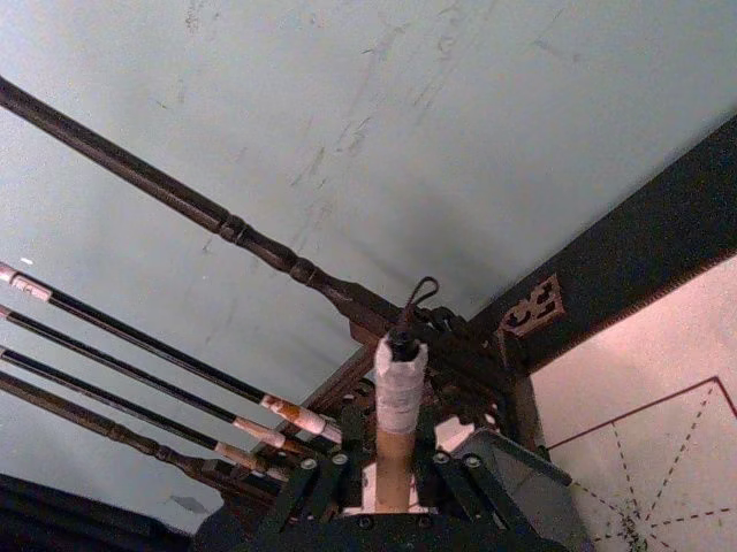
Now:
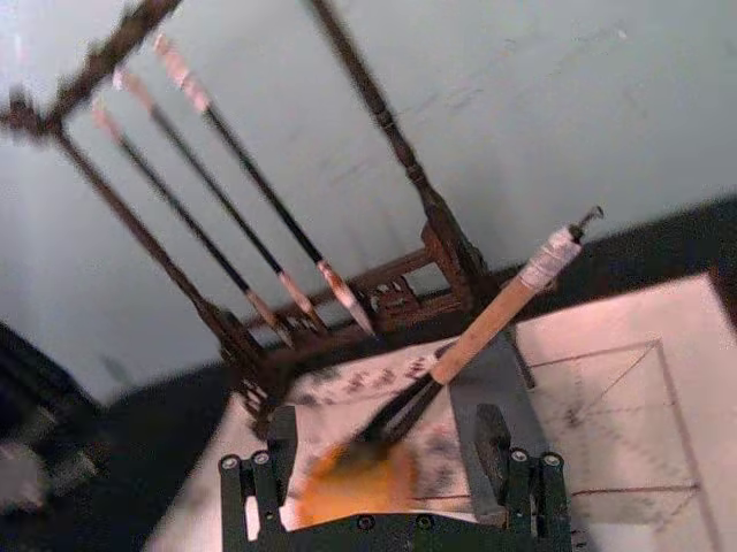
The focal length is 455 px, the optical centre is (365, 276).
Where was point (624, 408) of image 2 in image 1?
[703, 511]
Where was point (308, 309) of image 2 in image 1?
[282, 444]
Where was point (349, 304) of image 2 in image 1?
[316, 428]
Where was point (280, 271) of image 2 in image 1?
[233, 420]
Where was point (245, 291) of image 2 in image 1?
[212, 446]
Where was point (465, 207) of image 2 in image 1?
[424, 246]
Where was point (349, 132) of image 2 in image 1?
[260, 221]
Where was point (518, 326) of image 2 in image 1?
[531, 378]
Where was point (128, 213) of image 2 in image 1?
[68, 407]
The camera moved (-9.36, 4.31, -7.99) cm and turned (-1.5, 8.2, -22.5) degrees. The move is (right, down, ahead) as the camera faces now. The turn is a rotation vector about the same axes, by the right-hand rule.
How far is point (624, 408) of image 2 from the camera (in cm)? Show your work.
Match in image 1: (703, 511)
Lens distortion: small
Without the rotation = (703, 511) rotated by (1.5, -8.2, 22.5) degrees = (509, 569)
Shift in y = 569 − 408 = 161 px
Pixels from centre = 569 − 276 = 293 px
Depth = (focal length × move down − pixels from centre × move ahead) ÷ shift = (455 × 4.31 − 293 × (-7.99)) ÷ 161 = (1961.05 − (-2341.07)) ÷ 161 = 4302.12 ÷ 161 = 26.7 cm
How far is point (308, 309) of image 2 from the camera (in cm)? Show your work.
Match in image 1: (282, 444)
Lens distortion: small
Without the rotation = (282, 444) rotated by (1.5, -8.2, 22.5) degrees = (156, 379)
Shift in x = 156 − 308 = -152 px
Pixels from centre = 156 − 365 = -209 px
Depth = (focal length × move right − pixels from centre × move ahead) ÷ shift = (455 × (-9.36) − (-209) × (-7.99)) ÷ (-152) = (-4258.8 − 1669.91) ÷ (-152) = -5928.71 ÷ (-152) = 39.0 cm
